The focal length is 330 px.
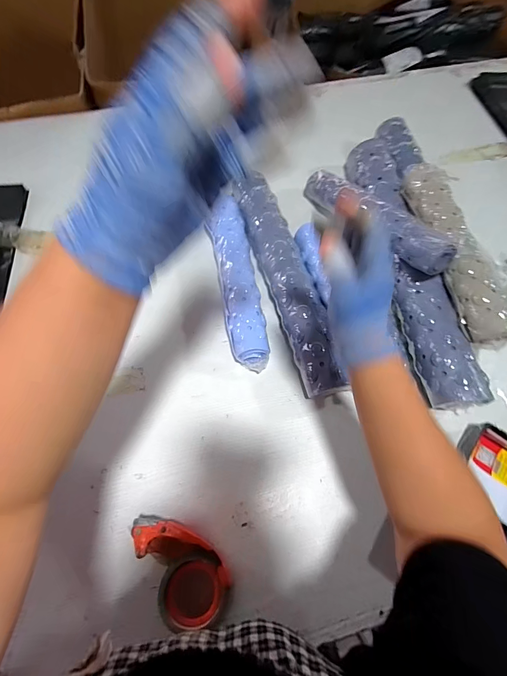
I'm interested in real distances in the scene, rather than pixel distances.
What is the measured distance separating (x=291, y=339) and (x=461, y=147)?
2.405 ft

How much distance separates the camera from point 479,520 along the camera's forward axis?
11.53 inches

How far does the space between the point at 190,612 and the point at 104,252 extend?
0.500m

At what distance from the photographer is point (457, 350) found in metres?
0.532

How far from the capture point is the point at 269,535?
1.640 ft

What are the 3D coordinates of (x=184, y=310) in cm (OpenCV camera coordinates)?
(-13.4, -5.3, 63.6)

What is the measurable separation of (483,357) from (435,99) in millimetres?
726

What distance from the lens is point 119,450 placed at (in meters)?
0.539

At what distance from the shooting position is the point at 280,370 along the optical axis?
605 mm

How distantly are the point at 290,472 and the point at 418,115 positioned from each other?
3.162 feet

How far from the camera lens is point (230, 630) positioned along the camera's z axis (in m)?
0.290

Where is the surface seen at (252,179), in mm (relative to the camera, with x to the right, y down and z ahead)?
(-3, -333, 692)

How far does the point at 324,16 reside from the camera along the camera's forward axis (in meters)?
1.257

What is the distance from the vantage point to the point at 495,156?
82.7cm

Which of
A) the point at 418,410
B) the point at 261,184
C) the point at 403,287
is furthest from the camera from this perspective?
the point at 261,184

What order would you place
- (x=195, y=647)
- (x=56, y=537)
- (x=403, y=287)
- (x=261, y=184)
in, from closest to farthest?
1. (x=195, y=647)
2. (x=56, y=537)
3. (x=403, y=287)
4. (x=261, y=184)

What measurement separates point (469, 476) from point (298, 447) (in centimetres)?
27.9

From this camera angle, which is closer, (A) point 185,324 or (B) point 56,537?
(B) point 56,537

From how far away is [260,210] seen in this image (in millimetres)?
655

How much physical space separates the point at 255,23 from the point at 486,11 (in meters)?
1.688

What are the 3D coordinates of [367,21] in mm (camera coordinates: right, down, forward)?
(436, -1208, 1252)

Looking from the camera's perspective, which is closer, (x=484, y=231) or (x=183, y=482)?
(x=183, y=482)

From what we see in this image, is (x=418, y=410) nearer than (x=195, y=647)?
No
